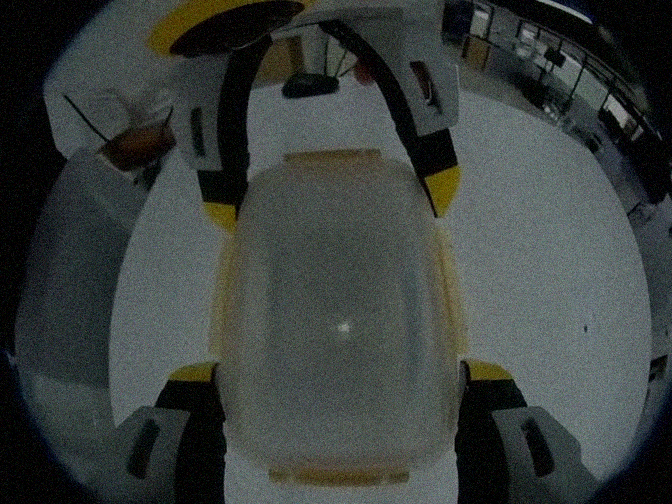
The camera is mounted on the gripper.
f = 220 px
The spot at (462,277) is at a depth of 16.8 centimeters.
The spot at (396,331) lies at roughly 16.1 centimeters from the camera.
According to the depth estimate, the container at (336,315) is 16.7 centimeters from the camera.
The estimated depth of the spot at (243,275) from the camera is 16.3 centimeters.
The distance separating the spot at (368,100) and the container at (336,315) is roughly 32.4 centimeters.
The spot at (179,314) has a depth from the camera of 16.4 centimeters.
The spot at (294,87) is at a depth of 28.4 centimeters.
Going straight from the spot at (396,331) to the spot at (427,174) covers 11.7 centimeters.
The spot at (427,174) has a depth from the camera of 9.1 centimeters.
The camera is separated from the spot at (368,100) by 28.9 centimeters.
